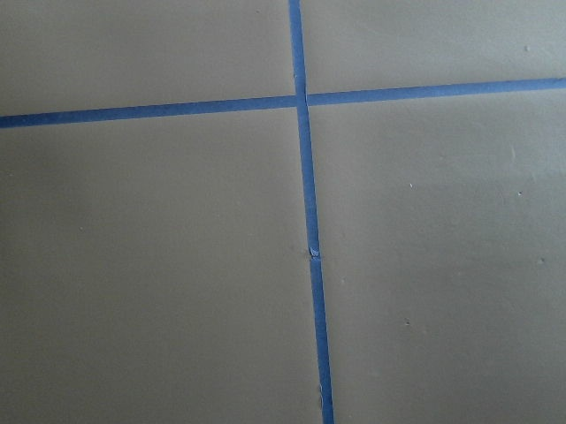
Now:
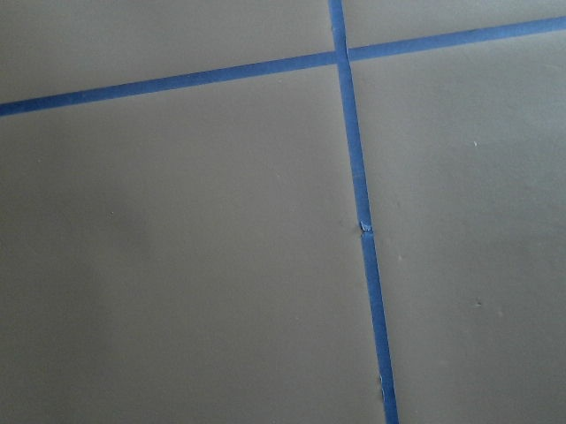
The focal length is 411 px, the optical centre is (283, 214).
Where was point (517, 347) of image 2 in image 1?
[438, 362]
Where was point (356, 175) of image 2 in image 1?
[308, 206]
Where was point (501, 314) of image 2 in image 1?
[426, 333]
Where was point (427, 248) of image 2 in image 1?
[366, 273]
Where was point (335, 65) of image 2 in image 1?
[295, 108]
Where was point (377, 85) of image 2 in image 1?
[330, 128]
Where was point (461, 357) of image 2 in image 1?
[390, 369]
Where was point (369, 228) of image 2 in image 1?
[317, 253]
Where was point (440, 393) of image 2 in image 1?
[371, 401]
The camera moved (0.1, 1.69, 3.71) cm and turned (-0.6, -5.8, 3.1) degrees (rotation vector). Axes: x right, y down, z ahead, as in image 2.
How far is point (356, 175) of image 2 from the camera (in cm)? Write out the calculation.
Same point in image 1: (308, 206)
Lens distortion: small
Corrected for the turn = (308, 206) rotated by (0.6, 5.8, -3.1) degrees = (350, 199)
Parallax in y = 199 − 175 = 24 px
Pixels from centre = 199 − 214 = -15 px
Depth = (focal length × move down − pixels from centre × move ahead) / parallax = (411 × 1.69 − (-15) × 3.71) / 24 = (694.59 − (-55.65)) / 24 = 750.24 / 24 = 31.3 cm
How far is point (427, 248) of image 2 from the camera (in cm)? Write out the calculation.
Same point in image 1: (366, 273)
Lens distortion: small
Corrected for the turn = (366, 273) rotated by (0.6, 5.8, -3.1) degrees = (413, 264)
Parallax in y = 264 − 248 = 16 px
Pixels from centre = 264 − 214 = 50 px
Depth = (focal length × move down − pixels from centre × move ahead) / parallax = (411 × 1.69 − 50 × 3.71) / 16 = (694.59 − 185.5) / 16 = 509.09 / 16 = 31.8 cm
